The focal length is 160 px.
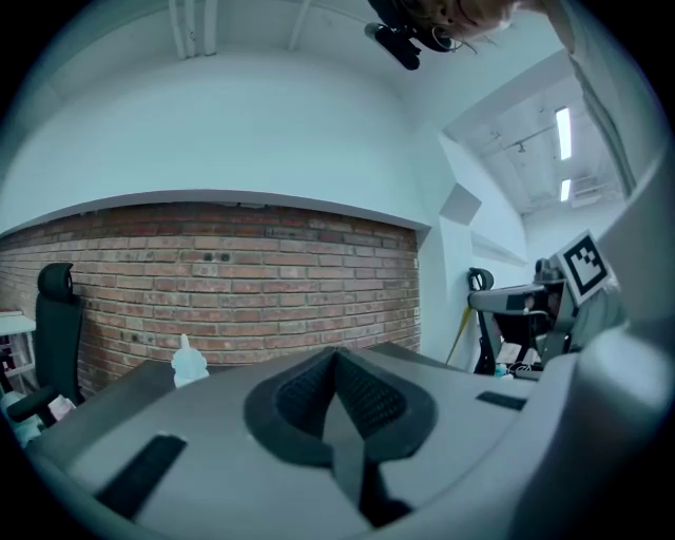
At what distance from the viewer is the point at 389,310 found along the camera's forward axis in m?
0.82

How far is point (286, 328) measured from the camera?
0.62 metres

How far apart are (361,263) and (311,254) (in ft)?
0.83

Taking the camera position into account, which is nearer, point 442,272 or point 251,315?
point 251,315

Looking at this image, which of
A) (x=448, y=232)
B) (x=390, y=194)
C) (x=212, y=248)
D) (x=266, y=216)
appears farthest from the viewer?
(x=448, y=232)

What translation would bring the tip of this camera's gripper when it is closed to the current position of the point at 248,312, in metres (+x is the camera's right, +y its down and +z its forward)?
(-0.353, 0.114, 0.459)

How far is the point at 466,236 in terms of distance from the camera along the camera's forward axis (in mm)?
884

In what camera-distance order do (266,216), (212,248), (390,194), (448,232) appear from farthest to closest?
1. (448,232)
2. (390,194)
3. (266,216)
4. (212,248)

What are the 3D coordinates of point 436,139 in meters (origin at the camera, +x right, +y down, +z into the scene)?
(0.614, -0.804, 0.715)

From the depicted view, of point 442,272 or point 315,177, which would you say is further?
point 442,272

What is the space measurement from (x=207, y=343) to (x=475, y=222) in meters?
1.87

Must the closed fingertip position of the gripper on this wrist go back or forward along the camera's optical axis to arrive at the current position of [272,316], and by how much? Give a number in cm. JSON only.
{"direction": "forward", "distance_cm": 49.3}

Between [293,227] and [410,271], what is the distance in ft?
2.33

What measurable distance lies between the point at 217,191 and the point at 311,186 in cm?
35.2

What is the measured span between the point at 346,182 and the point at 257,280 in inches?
21.85

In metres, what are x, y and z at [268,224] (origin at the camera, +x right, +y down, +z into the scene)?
(-0.289, -0.197, 0.634)

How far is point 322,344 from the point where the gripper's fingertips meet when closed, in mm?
626

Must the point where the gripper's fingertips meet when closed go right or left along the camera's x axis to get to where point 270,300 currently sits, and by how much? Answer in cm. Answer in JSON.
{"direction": "left", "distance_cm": 27.2}

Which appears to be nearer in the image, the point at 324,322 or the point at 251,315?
the point at 251,315

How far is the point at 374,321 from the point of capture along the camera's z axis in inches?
30.76

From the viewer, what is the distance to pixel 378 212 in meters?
0.70

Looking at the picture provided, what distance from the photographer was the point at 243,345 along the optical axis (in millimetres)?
542

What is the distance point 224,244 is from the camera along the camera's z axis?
55.8 centimetres

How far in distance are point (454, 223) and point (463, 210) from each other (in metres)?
0.11

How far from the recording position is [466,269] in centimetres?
84.5

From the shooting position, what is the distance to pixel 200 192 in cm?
43.7

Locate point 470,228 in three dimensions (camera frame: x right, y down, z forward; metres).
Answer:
(1.031, -0.322, 0.982)
